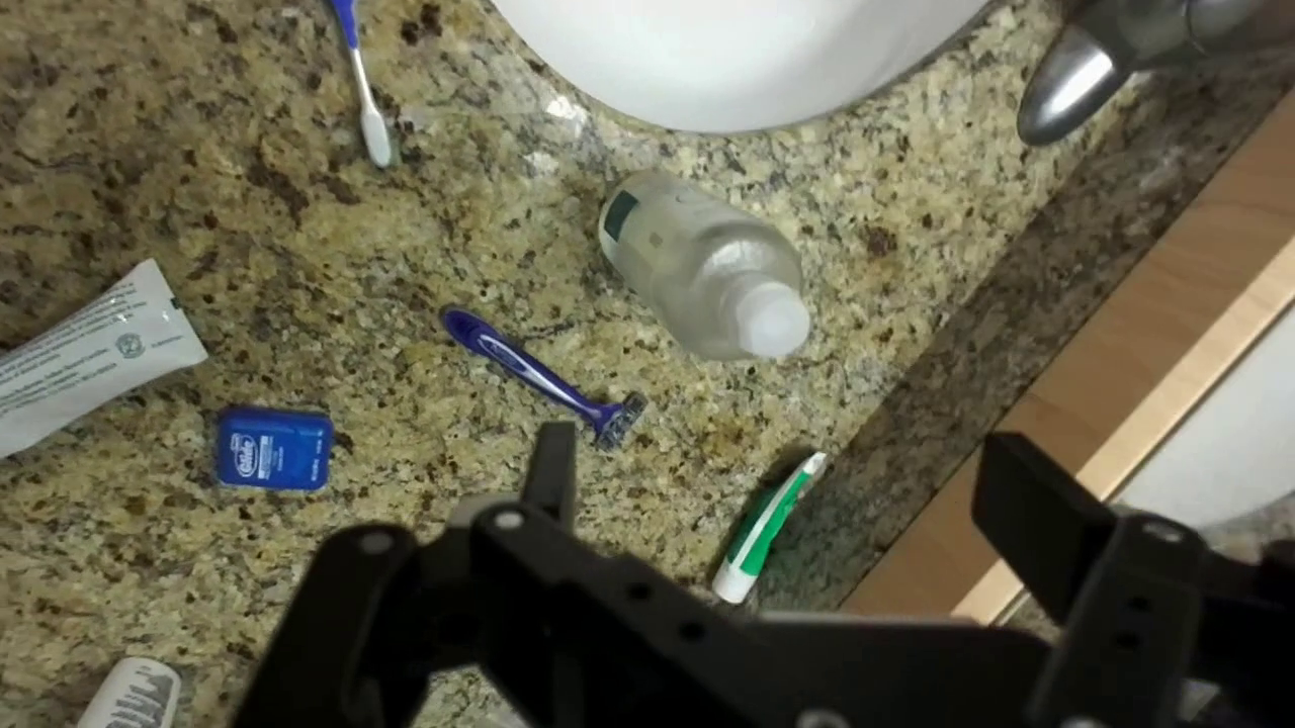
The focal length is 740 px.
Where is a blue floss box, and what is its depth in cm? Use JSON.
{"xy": [274, 448], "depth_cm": 37.1}
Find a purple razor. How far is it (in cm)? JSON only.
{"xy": [525, 365], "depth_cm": 39.1}
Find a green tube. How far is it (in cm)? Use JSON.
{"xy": [764, 531], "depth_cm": 46.9}
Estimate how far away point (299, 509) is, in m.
0.405
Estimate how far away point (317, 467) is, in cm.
38.1
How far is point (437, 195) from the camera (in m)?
0.359
